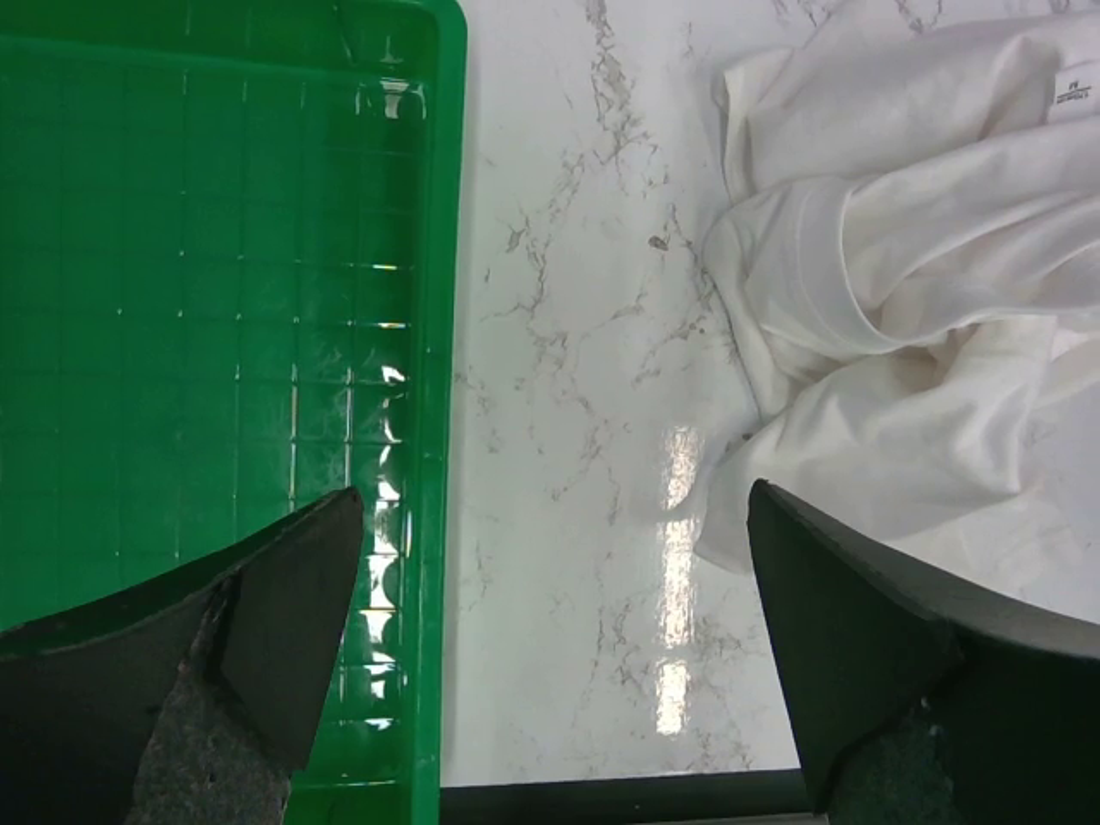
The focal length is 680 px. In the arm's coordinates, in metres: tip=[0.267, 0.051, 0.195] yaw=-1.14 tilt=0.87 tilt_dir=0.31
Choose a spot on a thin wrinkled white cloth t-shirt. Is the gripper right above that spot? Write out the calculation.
Thin wrinkled white cloth t-shirt: pixel (903, 256)
Where the gripper would land: (508, 446)
Offset right in the image ≈ 0.151 m
Offset up in the image ≈ 0.078 m
Image right, in the arm's axes = (cos(yaw), sin(yaw)) = (cos(-1.14), sin(-1.14)) = (0.418, -0.909)
Image up, in the arm's axes = (-sin(yaw), cos(yaw)) = (0.909, 0.418)
Move = offset right × image right + offset up × image up = 0.151 × (0.418, -0.909) + 0.078 × (0.909, 0.418) = (0.134, -0.105) m
New position = tip + move = (0.267, 0.051) + (0.134, -0.105) = (0.401, -0.054) m
Length of the move = √(0.134² + (-0.105)²) = 0.170 m
Lined up (within 0.02 m)? 0.170 ≥ 0.02, so no
